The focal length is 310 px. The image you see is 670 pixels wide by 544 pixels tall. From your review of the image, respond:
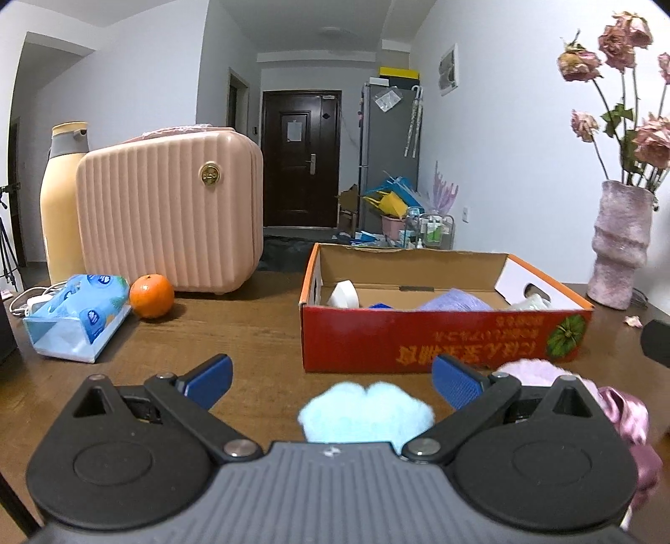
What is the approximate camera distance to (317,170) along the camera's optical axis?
14.821ft

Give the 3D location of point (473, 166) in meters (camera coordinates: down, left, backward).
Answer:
(-0.609, -0.793, -1.610)

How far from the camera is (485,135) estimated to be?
1421mm

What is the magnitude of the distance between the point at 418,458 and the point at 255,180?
1.430 ft

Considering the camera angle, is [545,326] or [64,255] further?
[64,255]

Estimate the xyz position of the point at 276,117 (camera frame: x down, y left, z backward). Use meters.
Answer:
(-2.310, 0.862, -4.233)

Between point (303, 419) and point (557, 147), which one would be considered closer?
point (303, 419)

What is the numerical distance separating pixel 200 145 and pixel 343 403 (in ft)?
1.14

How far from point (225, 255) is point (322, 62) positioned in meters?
4.62

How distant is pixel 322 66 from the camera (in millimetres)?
3925

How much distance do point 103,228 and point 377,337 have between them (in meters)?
0.42

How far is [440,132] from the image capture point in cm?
215.8

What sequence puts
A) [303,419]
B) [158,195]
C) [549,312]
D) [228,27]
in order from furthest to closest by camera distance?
[228,27], [158,195], [549,312], [303,419]

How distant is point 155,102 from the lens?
212.1cm

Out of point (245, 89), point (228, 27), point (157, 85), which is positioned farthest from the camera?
point (245, 89)

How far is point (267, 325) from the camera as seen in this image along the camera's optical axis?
36.5 cm

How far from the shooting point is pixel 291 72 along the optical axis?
3.96 metres

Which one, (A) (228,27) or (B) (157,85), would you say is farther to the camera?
(A) (228,27)

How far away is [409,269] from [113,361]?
430 mm

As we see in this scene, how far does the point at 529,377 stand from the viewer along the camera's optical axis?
7.52 inches

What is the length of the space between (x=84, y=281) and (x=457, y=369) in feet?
1.32

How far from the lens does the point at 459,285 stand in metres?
0.49

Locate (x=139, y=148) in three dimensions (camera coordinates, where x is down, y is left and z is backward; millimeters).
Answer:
(-172, 269, -348)
